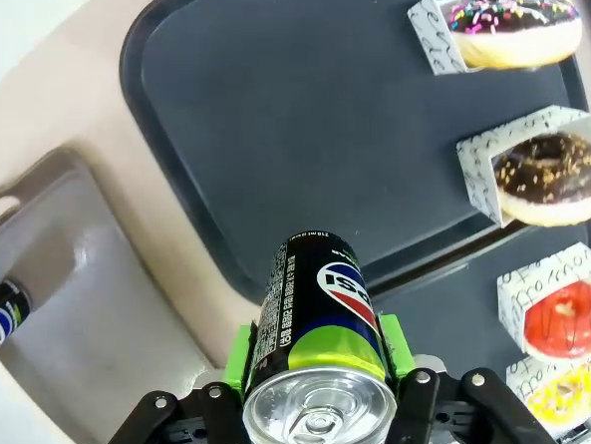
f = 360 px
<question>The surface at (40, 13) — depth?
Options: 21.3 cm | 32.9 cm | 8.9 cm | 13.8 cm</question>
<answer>21.3 cm</answer>
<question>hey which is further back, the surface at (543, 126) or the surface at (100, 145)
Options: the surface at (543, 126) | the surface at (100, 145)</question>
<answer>the surface at (100, 145)</answer>
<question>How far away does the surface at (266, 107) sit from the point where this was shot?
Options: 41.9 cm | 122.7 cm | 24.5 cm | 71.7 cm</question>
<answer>24.5 cm</answer>
